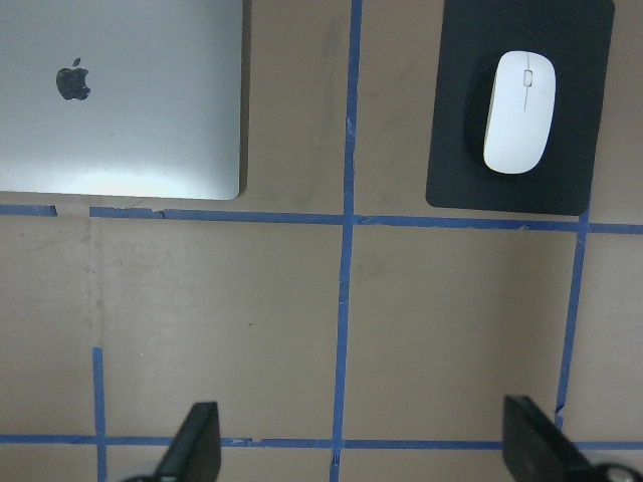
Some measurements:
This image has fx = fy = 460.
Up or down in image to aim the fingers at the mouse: up
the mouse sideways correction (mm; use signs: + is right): 168
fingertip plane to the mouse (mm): 280
